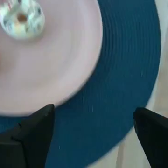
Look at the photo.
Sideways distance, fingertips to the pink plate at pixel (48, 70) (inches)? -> 2.1 inches left
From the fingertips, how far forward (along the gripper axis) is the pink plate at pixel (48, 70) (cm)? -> around 8.8 centimeters
